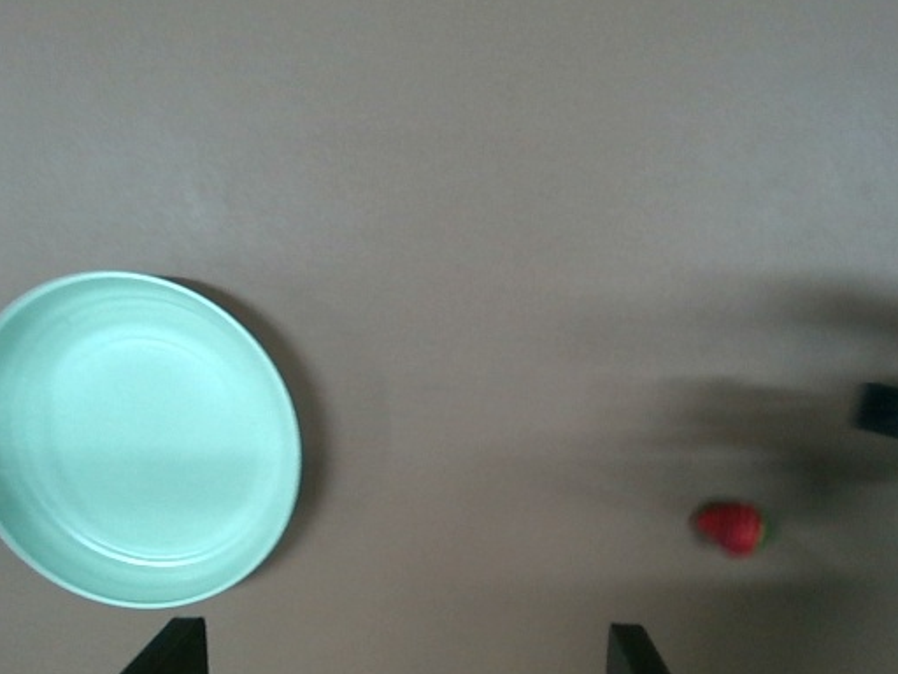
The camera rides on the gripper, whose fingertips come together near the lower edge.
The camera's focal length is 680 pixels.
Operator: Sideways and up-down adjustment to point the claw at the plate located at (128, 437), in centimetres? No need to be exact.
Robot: left 18cm and up 2cm
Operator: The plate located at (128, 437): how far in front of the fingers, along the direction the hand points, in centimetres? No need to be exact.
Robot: 25cm
